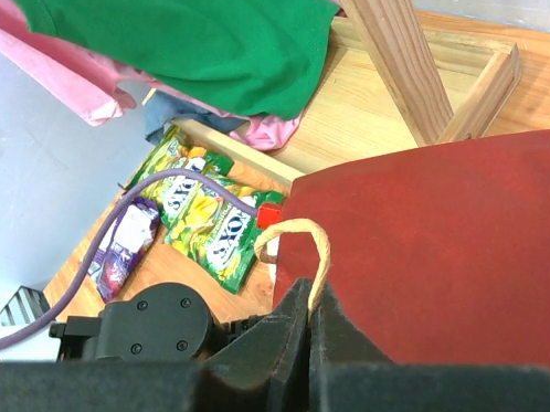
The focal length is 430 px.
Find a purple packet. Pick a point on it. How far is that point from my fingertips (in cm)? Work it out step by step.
Where the fingertips would meet: pixel (312, 290), depth: about 14.9 cm
Purple packet: pixel (129, 236), depth: about 65.6 cm
Forward = object depth - fingertip depth = 65.6 - 14.9 = 50.7 cm
Right of the fingertips: about -30.3 cm
Down from the fingertips: about -1.5 cm
Straight-line distance = sqrt(forward^2 + right^2 + down^2) = sqrt(50.7^2 + (-30.3)^2 + (-1.5)^2) = 59.1 cm
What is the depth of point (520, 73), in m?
0.468
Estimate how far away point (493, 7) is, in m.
0.505
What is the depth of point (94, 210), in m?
0.812
